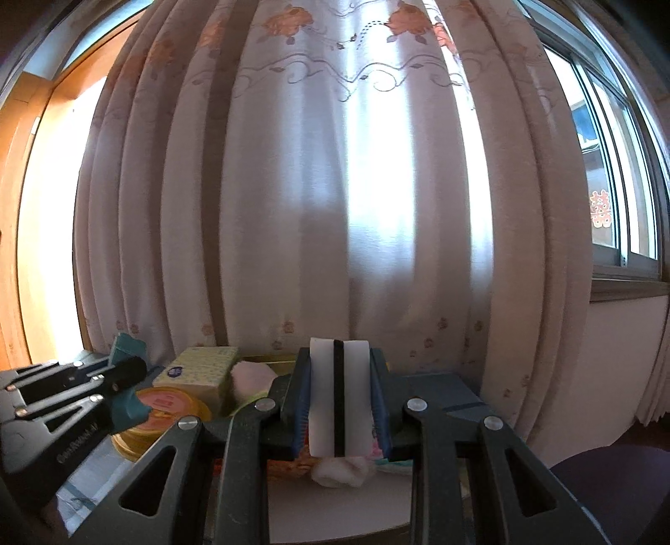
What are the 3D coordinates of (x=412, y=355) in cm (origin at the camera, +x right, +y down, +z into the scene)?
(11.7, 10.5, 38.5)

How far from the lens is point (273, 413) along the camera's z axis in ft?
0.240

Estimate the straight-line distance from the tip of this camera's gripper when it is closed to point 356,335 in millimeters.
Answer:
254

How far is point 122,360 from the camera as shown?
11.9 cm

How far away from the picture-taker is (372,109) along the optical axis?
325 mm

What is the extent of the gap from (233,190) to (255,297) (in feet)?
0.525

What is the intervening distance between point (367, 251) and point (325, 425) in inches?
11.21

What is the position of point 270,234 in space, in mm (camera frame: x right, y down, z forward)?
(-93, -74, 340)

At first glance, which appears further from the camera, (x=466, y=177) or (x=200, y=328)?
(x=200, y=328)

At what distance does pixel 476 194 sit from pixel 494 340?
0.697 ft

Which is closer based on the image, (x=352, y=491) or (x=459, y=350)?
(x=352, y=491)

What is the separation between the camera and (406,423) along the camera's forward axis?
0.073 metres

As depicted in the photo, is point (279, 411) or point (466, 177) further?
point (466, 177)

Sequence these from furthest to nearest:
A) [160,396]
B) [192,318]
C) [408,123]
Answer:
[192,318], [408,123], [160,396]

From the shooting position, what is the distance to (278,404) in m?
0.078

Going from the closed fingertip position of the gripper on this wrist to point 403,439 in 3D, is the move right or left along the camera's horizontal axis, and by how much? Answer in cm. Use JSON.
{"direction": "right", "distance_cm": 1.8}

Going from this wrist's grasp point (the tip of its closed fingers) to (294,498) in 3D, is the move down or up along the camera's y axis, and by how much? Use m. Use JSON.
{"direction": "down", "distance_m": 0.128}

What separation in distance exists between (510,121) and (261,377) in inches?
17.22

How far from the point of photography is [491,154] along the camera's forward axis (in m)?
0.251

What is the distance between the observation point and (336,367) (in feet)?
0.346

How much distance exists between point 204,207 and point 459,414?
1.478 feet

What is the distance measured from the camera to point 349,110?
34.6cm

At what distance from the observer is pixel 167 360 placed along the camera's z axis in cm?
38.0

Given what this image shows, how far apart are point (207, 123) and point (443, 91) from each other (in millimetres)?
369

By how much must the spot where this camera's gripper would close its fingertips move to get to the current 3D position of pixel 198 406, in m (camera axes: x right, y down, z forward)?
(-0.137, 0.078, 0.076)

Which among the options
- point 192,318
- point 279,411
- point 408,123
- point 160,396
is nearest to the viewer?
point 279,411

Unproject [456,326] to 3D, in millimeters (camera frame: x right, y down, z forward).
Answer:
(184, 59, 370)
